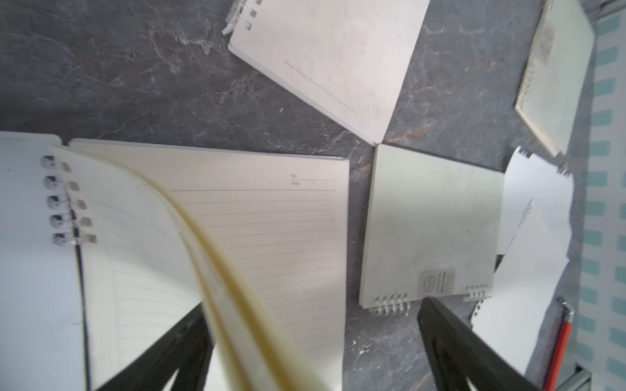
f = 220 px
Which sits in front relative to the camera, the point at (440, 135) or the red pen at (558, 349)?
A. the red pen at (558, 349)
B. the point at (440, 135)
B

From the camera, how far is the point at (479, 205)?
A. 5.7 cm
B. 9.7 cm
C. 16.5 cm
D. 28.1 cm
D

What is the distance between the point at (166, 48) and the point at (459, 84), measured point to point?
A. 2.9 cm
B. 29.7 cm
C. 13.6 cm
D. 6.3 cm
B

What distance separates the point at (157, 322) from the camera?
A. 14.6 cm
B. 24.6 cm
A

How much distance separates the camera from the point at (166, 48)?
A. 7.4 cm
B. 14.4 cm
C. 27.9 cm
B

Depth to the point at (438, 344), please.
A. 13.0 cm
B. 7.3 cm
B

